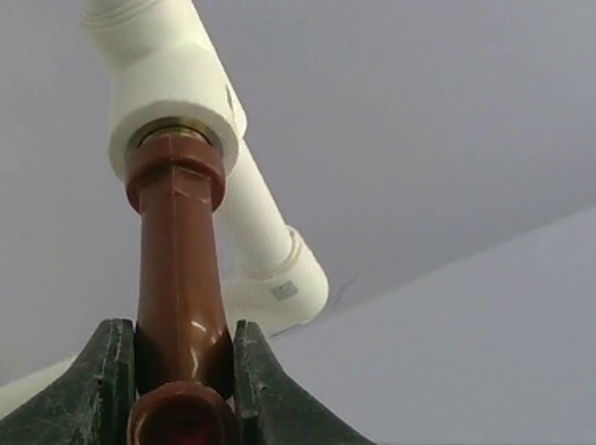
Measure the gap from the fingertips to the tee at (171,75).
0.074m
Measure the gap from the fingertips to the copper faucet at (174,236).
0.024m
